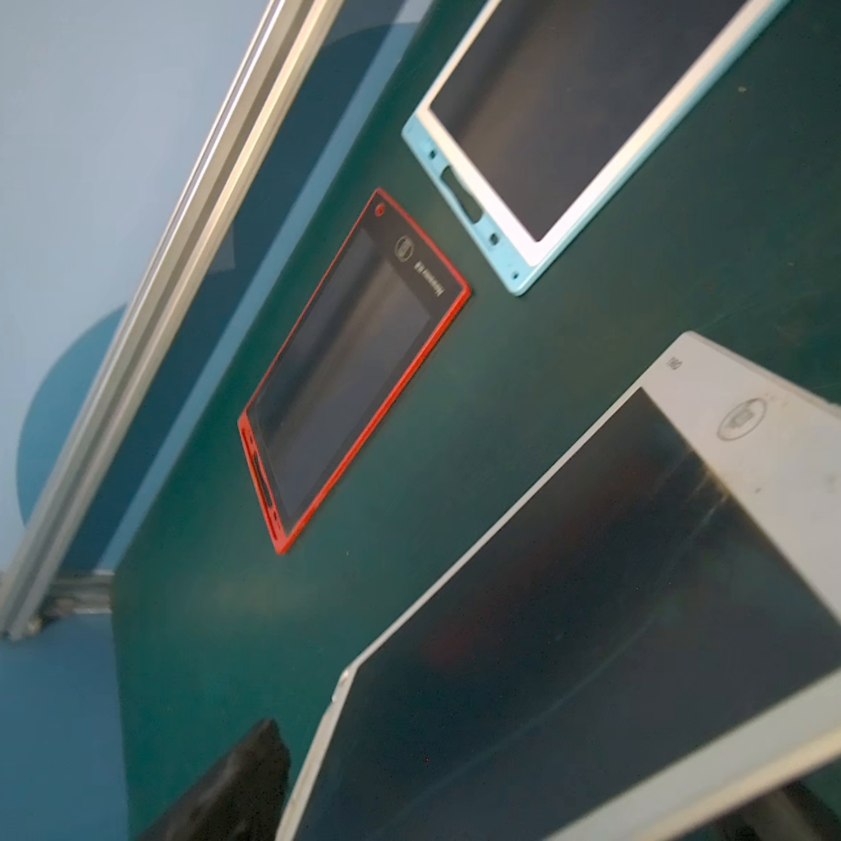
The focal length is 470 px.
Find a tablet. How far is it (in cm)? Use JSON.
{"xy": [392, 293], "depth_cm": 31.2}
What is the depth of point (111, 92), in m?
0.304
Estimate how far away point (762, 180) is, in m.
0.183
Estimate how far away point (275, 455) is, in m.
0.369
